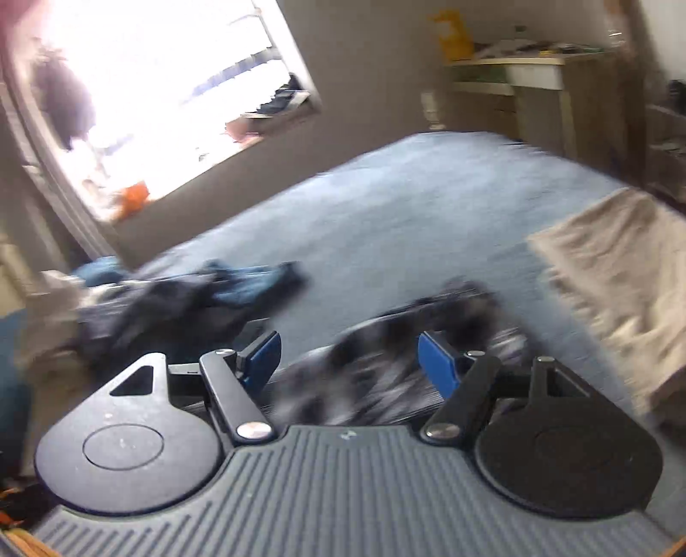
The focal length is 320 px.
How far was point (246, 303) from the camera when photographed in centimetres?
48.8

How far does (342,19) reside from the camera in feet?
3.677

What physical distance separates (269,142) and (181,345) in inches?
47.59

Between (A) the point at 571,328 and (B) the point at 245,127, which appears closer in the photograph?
(A) the point at 571,328

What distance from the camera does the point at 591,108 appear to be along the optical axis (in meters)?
0.709

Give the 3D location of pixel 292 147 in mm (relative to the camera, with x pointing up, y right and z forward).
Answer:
(560, -257, 1438)

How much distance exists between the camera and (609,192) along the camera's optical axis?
39.0 centimetres

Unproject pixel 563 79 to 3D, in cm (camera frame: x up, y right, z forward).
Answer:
(55.6, 65.0, 66.6)

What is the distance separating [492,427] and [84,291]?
722 mm

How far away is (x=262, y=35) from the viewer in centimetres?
147.2

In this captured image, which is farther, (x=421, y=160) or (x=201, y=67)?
(x=201, y=67)

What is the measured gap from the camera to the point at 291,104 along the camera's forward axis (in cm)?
148.2

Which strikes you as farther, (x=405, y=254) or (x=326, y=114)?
(x=326, y=114)

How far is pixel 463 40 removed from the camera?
103.1 centimetres

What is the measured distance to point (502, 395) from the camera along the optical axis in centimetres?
7.0

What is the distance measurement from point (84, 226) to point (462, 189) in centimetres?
180.0

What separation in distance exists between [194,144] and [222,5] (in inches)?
35.77
